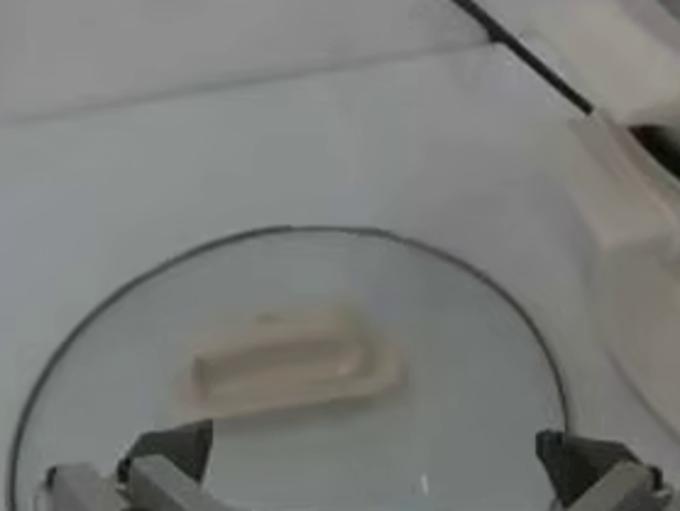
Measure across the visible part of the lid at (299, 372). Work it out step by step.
Real size ≈ 27.8 cm
Endpoints: (42, 380), (555, 366)
Apparent size = √((555 − 42)² + (380 − 366)²) = 513 px
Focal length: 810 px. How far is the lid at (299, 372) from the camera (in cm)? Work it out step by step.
Depth = focal length × real size / apparent size = 810 × 27.8 / 513 = 43.9 cm
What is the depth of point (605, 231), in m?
0.323
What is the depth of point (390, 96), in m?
0.626
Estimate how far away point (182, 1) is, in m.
0.603
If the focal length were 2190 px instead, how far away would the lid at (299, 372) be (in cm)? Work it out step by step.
Depth = focal length × real size / apparent size = 2190 × 27.8 / 513 = 118.7 cm
